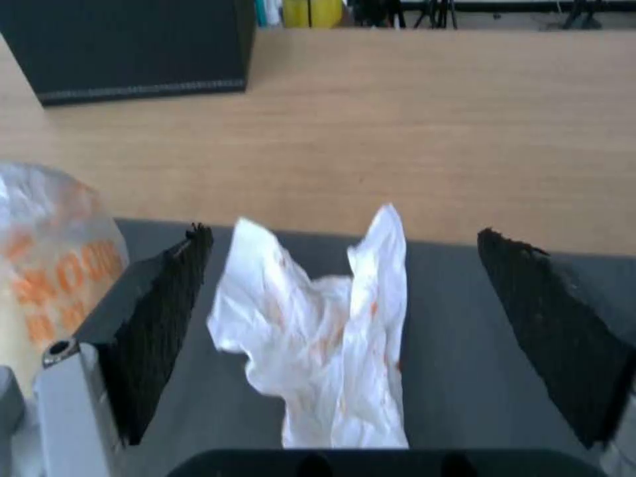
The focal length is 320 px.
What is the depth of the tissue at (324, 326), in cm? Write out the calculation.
True size ≈ 9.8 cm
Edges: (208, 328), (403, 326)
Size in the image = sqrt((403 - 208)^2 + (328 - 326)^2) = 195 px
Depth = focal length * true size / size in the image = 320 * 9.8 / 195 = 16.1 cm
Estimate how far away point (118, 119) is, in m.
0.286
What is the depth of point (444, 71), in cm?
32.8
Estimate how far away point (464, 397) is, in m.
0.162
